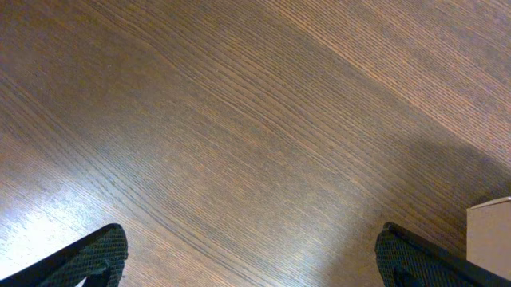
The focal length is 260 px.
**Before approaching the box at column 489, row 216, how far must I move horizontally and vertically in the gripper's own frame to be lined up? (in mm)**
You'd move 220 mm right and 96 mm down.

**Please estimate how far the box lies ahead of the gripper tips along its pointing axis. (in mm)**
Approx. 118 mm.

